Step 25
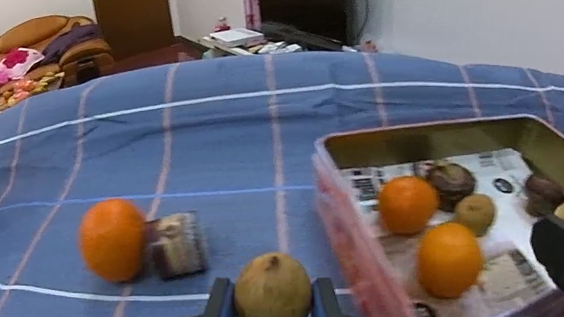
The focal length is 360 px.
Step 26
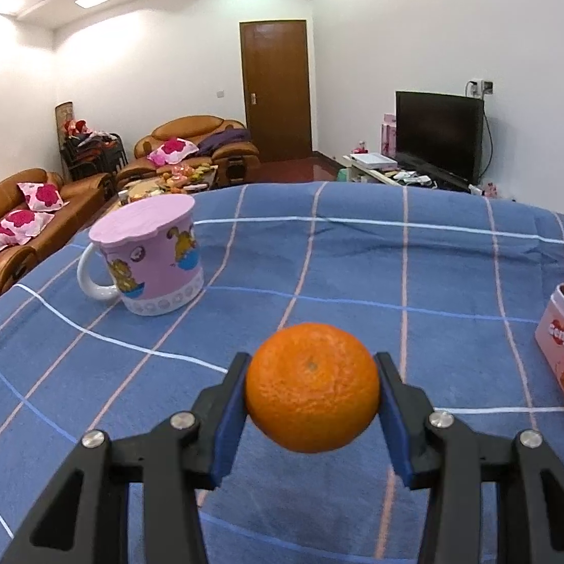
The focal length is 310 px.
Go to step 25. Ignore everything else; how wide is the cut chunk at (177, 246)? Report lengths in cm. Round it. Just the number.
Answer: 3
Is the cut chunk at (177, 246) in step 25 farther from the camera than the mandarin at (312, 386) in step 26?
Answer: yes
